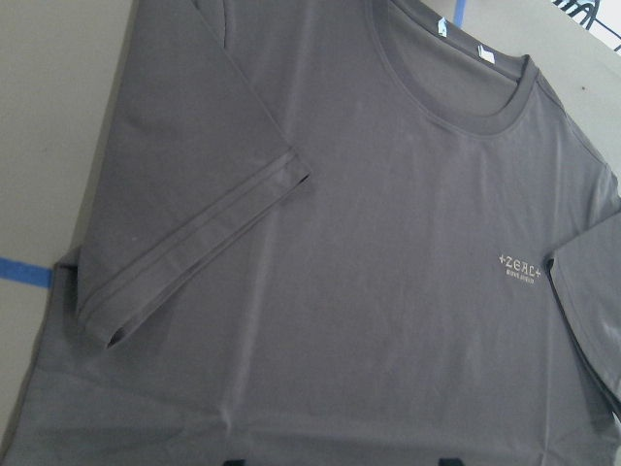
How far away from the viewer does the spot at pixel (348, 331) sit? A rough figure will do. The spot at pixel (348, 331) has a depth from the camera of 12 in.
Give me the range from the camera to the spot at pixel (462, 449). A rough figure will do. The depth of the spot at pixel (462, 449) is 14 in.
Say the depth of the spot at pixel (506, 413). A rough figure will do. The camera is separated from the spot at pixel (506, 413) by 15 in.
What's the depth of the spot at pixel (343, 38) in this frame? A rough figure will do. Along the camera's viewing axis, the spot at pixel (343, 38) is 14 in out.
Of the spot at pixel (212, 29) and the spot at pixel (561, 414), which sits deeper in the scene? Depth comparison of the spot at pixel (212, 29) and the spot at pixel (561, 414): the farther is the spot at pixel (561, 414).
